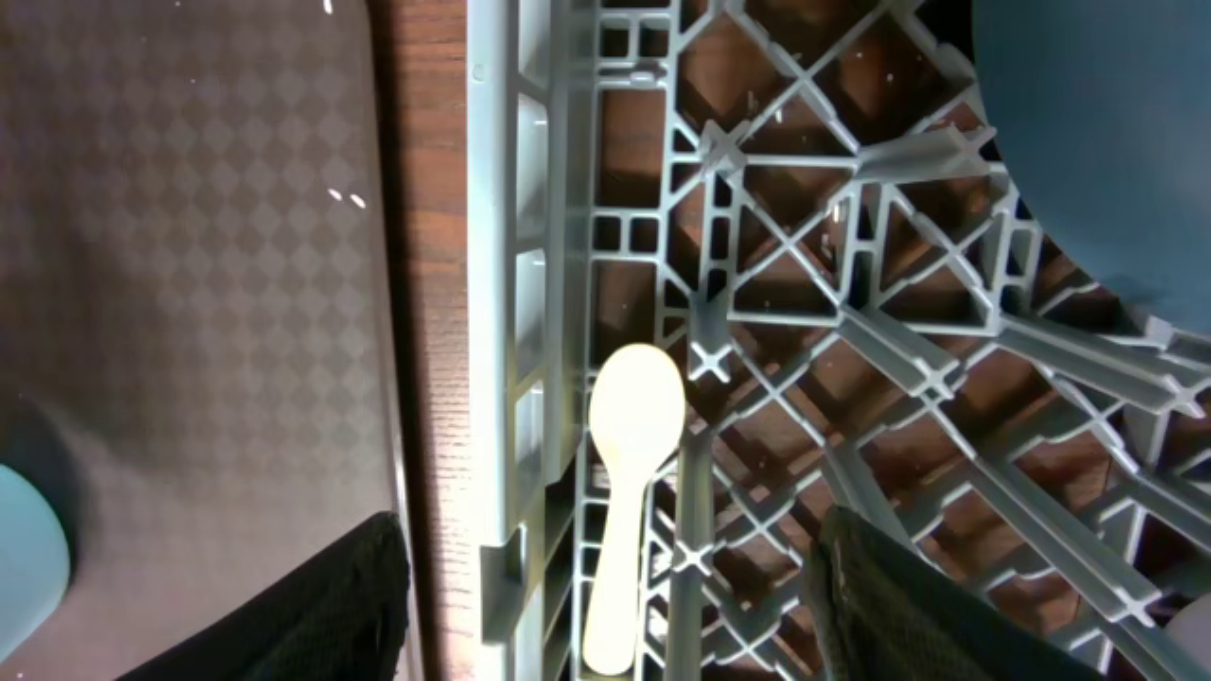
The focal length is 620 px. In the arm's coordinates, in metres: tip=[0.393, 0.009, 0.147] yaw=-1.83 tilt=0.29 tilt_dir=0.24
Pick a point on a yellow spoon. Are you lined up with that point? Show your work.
Yellow spoon: pixel (636, 405)
Going straight down, the gripper lands at: (649, 382)
Gap right in the image ~ -0.004 m
Gap up in the image ~ -0.009 m
Image right, in the arm's axes = (cos(yaw), sin(yaw)) = (cos(-1.83), sin(-1.83)) = (-0.256, -0.967)
Image up, in the arm's axes = (-sin(yaw), cos(yaw)) = (0.967, -0.256)
Move = gap right * image right + gap up * image up = -0.004 * (-0.256, -0.967) + (-0.009) * (0.967, -0.256) = (-0.008, 0.006) m
New position = tip + move = (0.393, 0.009) + (-0.008, 0.006) = (0.385, 0.015) m
Distance to move = sqrt((-0.008)**2 + 0.006**2) = 0.010 m
Lined up (within 0.02 m)? 0.010 < 0.02, so yes
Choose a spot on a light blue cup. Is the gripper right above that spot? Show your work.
Light blue cup: pixel (35, 560)
Going straight down, the gripper lands at: (649, 382)
Gap right in the image ~ -0.296 m
Gap up in the image ~ -0.108 m
Image right, in the arm's axes = (cos(yaw), sin(yaw)) = (cos(-1.83), sin(-1.83)) = (-0.256, -0.967)
Image up, in the arm's axes = (-sin(yaw), cos(yaw)) = (0.967, -0.256)
Move = gap right * image right + gap up * image up = -0.296 * (-0.256, -0.967) + (-0.108) * (0.967, -0.256) = (-0.029, 0.314) m
New position = tip + move = (0.393, 0.009) + (-0.029, 0.314) = (0.364, 0.323) m
Distance to move = sqrt((-0.029)**2 + 0.314**2) = 0.315 m
Lined up (within 0.02 m)? 0.315 >= 0.02, so no
